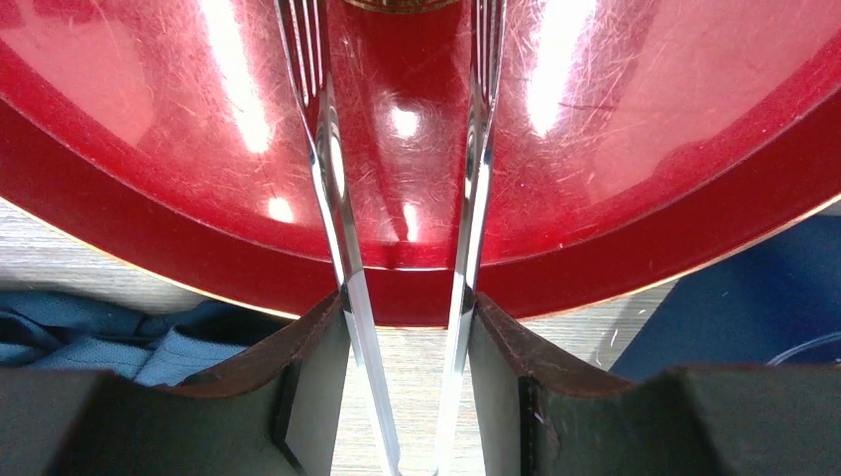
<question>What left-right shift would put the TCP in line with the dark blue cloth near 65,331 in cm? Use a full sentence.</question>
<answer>The side offset from the fingertips to the dark blue cloth near 65,331 works out to 17.1 centimeters to the left.</answer>
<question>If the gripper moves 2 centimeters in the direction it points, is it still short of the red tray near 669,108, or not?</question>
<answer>yes</answer>
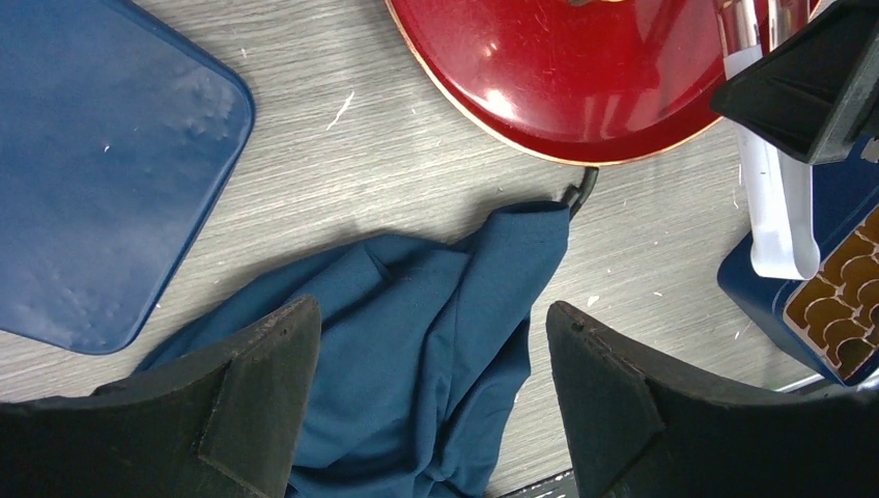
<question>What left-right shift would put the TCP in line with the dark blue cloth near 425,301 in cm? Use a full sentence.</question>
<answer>The side offset from the fingertips to the dark blue cloth works out to 0.6 centimeters to the left.</answer>
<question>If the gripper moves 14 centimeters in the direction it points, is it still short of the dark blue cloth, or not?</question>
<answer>no</answer>
